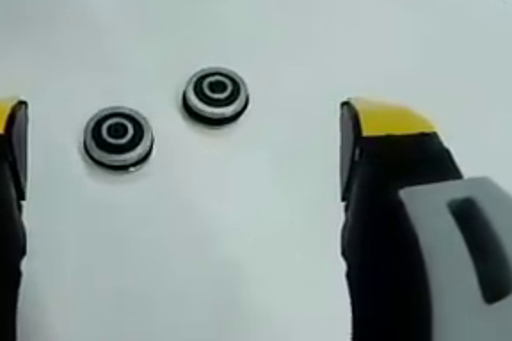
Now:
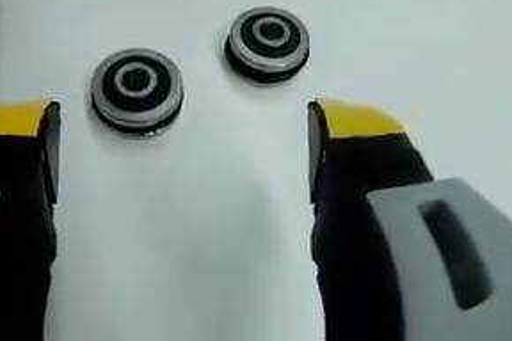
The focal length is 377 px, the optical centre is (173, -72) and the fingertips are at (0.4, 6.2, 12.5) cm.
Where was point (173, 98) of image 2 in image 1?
[146, 142]
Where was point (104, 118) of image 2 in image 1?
[94, 159]
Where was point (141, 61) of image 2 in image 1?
[119, 116]
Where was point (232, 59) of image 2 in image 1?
[188, 110]
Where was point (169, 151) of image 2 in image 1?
[146, 185]
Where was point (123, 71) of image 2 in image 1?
[107, 125]
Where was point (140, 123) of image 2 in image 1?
[122, 162]
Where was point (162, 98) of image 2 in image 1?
[138, 143]
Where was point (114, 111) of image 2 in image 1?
[102, 153]
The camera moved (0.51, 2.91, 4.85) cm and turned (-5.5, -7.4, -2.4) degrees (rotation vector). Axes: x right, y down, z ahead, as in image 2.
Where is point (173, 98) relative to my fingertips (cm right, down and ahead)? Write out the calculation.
Same point in image 1: (146, 142)
Lens distortion: too large to triangulate
Depth ≈ 15.1 cm
Right of the camera ≈ 0.0 cm
Down from the camera ≈ 7.3 cm
From the fingertips = (right, down, depth) - fingertips = (0.0, 7.3, 15.1) - (0.4, 6.2, 12.5) = (-0.4, 1.1, 2.6) cm
Would closing now pinch that exact spot? no
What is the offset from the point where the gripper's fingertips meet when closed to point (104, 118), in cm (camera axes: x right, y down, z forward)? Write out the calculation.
Same point in image 1: (94, 159)
Lens distortion: too large to triangulate
Depth ≈ 14.9 cm
Right of the camera ≈ -3.0 cm
Down from the camera ≈ 8.3 cm
From the fingertips = (right, down, depth) - fingertips = (-3.0, 8.3, 14.9) - (0.4, 6.2, 12.5) = (-3.4, 2.1, 2.4) cm
Would closing now pinch that exact spot? no
